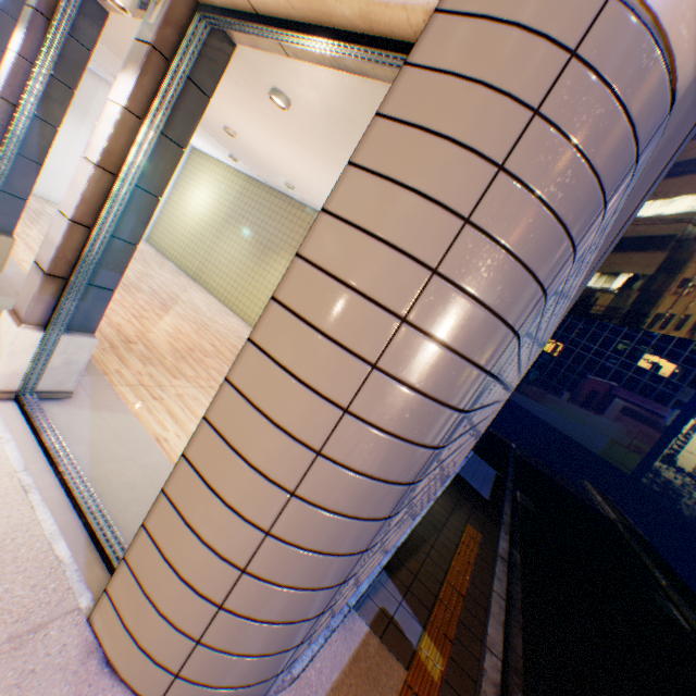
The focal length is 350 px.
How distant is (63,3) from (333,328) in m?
6.01

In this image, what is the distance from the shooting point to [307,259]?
1.90 meters

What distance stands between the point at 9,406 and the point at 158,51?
370cm

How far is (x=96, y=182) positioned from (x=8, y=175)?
299 centimetres

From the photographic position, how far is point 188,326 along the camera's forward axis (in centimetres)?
855

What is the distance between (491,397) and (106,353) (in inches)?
219

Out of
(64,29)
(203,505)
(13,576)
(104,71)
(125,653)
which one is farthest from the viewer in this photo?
(104,71)

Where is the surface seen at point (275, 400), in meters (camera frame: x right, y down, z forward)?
(-0.39, 0.29, 1.89)

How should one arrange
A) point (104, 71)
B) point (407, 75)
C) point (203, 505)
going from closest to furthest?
point (407, 75)
point (203, 505)
point (104, 71)

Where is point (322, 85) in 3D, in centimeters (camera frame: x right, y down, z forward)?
(-26, -265, 352)

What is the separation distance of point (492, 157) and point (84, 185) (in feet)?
11.6

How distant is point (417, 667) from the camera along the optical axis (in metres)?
3.44

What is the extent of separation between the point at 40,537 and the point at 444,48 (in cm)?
413

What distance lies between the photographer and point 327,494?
75.3 inches

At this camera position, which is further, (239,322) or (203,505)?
(239,322)

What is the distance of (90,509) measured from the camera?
2955 millimetres

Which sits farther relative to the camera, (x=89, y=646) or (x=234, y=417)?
(x=89, y=646)

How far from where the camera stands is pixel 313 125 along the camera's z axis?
182 inches

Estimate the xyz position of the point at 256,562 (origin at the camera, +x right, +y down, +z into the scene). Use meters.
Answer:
(-0.52, 1.21, 1.97)

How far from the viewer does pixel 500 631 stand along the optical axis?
4676mm

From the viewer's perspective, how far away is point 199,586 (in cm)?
201

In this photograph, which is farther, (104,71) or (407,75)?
(104,71)

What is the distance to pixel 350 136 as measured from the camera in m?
4.27
